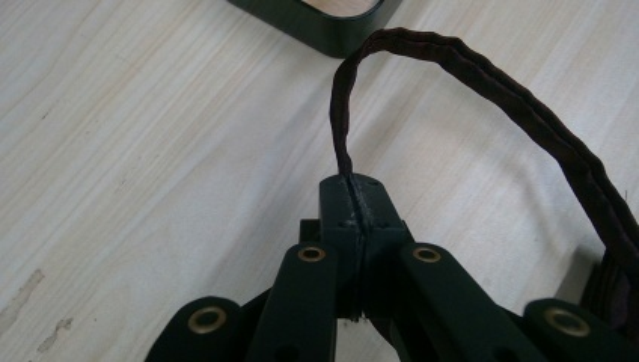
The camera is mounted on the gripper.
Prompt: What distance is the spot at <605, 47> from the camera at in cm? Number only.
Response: 16.3

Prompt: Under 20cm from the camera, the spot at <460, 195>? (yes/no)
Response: yes

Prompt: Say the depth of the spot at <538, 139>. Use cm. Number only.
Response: 15.1

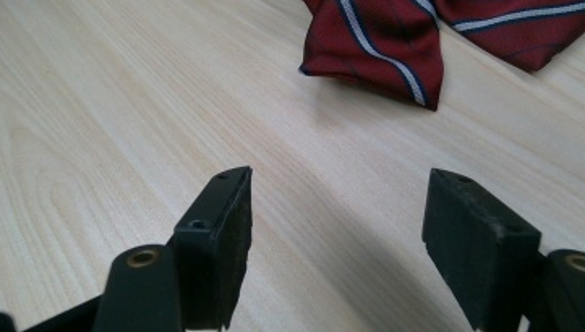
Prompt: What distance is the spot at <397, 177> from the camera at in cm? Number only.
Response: 14.2

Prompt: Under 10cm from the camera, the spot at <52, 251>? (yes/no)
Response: no

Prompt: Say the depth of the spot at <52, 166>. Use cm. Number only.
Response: 18.1

